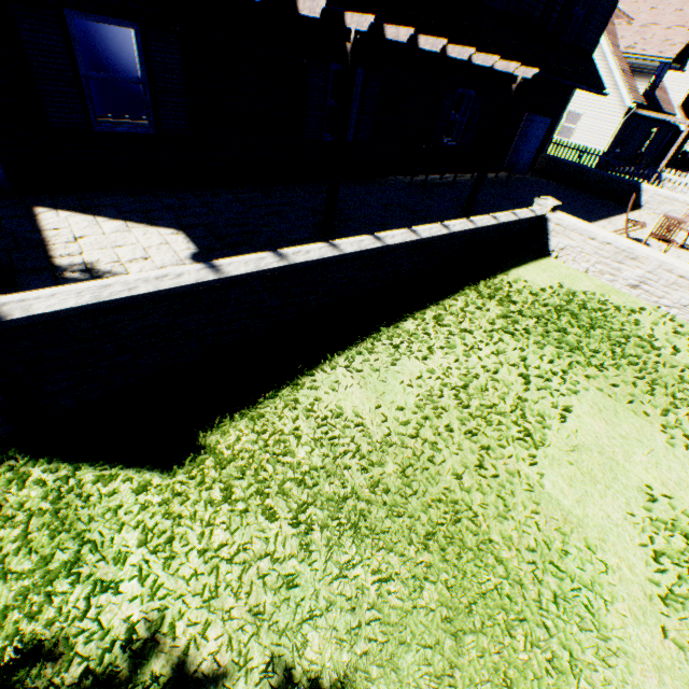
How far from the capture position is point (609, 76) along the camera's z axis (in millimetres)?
19500

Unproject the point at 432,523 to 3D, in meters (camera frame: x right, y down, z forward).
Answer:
(0.81, 1.65, 3.16)

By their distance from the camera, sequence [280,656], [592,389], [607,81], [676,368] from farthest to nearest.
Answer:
[607,81]
[676,368]
[592,389]
[280,656]

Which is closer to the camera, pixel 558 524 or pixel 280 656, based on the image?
pixel 280 656

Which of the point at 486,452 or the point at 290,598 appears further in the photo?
the point at 486,452

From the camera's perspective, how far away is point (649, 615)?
2.85 m

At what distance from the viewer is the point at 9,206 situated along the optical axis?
5.54 metres

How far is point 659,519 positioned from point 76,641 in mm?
5149

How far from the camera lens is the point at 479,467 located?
3615 millimetres

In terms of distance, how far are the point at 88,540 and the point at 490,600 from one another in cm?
333

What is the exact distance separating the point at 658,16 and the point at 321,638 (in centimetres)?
4155

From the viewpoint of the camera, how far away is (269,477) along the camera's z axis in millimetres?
3379

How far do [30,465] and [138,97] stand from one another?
40.0ft

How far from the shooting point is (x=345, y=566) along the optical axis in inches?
113

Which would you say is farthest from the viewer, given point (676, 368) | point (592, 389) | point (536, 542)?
point (676, 368)

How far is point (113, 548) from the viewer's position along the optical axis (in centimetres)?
286

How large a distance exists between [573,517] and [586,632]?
943 millimetres

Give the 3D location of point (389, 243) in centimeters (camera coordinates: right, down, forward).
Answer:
(65, -147, 502)

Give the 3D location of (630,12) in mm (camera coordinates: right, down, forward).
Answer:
(21805, -25337, 26281)

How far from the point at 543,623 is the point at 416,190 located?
10436 mm

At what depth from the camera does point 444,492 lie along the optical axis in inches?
133

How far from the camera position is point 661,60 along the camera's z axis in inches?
727

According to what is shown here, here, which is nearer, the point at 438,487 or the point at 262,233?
the point at 438,487
